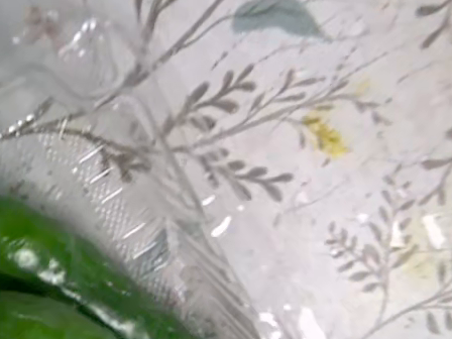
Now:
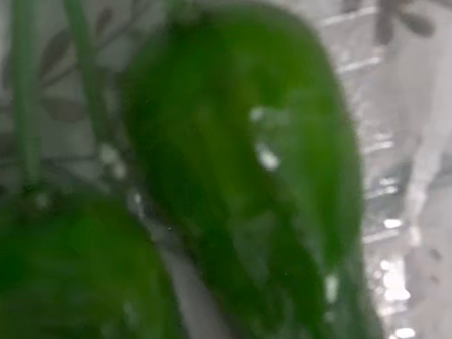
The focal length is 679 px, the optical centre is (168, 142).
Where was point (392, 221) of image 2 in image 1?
[165, 259]
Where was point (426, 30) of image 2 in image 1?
[146, 168]
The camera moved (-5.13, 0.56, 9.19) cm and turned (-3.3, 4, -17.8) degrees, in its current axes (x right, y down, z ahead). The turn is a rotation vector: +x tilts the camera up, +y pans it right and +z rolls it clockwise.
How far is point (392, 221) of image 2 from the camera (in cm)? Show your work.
In image 1: (165, 259)
Lens distortion: small, but non-square pixels can throw off triangulation
Estimated depth ≈ 9.3 cm
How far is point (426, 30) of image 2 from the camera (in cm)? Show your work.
In image 1: (146, 168)
Lens distortion: small, but non-square pixels can throw off triangulation
Estimated depth ≈ 8.7 cm
